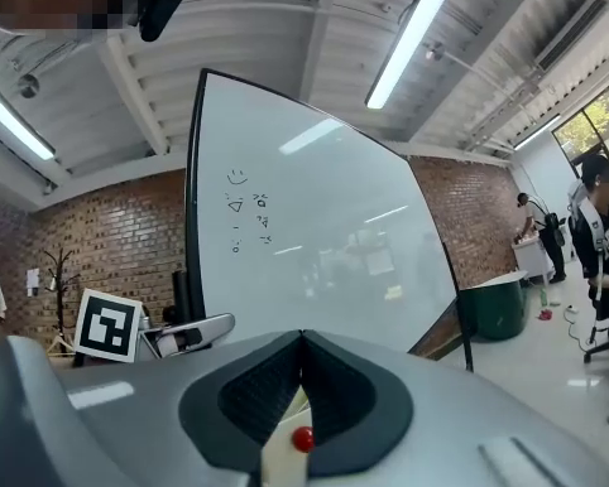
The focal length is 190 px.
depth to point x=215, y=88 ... 0.4 metres
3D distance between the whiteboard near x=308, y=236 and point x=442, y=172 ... 2.4 metres
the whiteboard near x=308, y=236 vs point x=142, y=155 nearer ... the whiteboard near x=308, y=236
